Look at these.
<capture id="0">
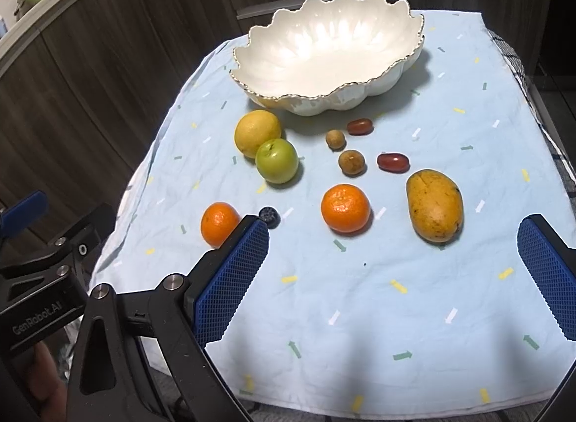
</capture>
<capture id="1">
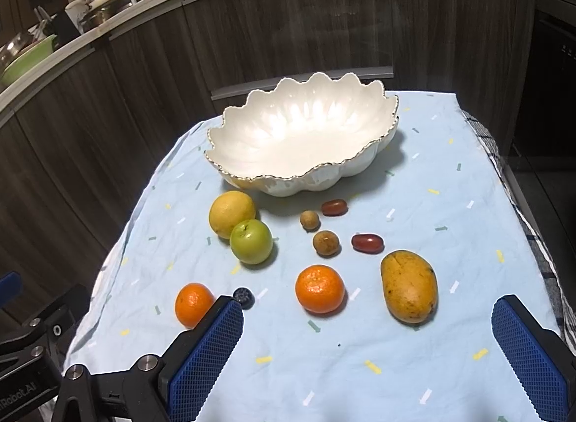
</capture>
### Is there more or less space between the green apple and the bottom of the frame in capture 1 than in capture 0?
less

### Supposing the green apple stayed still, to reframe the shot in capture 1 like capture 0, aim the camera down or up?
down

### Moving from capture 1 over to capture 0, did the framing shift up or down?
down

